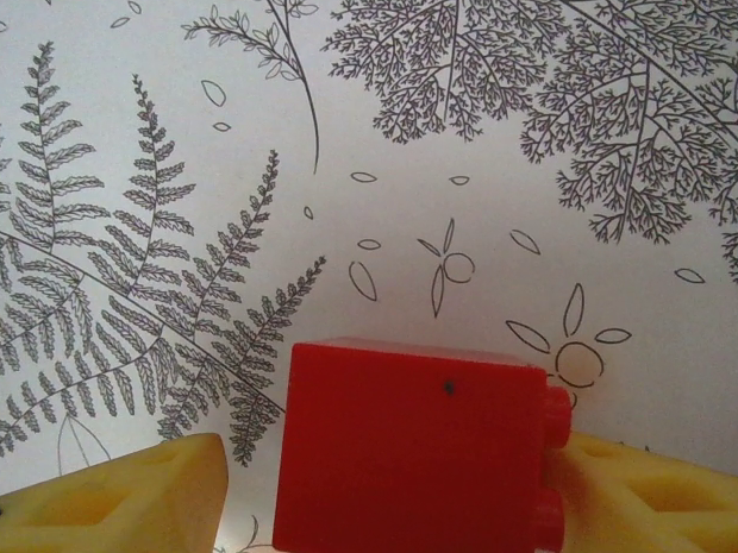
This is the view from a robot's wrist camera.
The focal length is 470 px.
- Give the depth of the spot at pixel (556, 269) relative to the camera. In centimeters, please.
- 9.7 centimeters
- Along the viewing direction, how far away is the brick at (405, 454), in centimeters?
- 7.1 centimeters
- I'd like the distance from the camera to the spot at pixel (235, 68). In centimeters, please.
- 11.4 centimeters
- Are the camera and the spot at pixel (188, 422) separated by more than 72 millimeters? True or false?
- True
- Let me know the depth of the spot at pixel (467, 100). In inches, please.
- 4.1 inches
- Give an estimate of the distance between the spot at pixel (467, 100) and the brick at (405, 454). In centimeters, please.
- 7.6 centimeters
